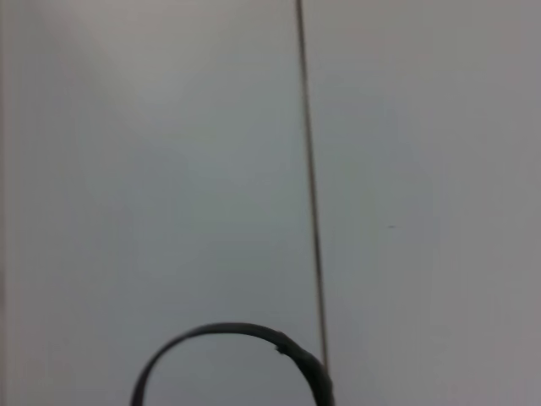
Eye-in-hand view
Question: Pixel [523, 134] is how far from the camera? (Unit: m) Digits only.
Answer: 0.509

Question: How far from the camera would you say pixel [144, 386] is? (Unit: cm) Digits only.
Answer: 57.8

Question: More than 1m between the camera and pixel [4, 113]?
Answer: nope

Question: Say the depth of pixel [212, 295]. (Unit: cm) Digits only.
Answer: 56.8

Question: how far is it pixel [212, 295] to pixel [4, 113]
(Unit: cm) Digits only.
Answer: 35.4

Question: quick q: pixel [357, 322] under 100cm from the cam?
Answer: yep

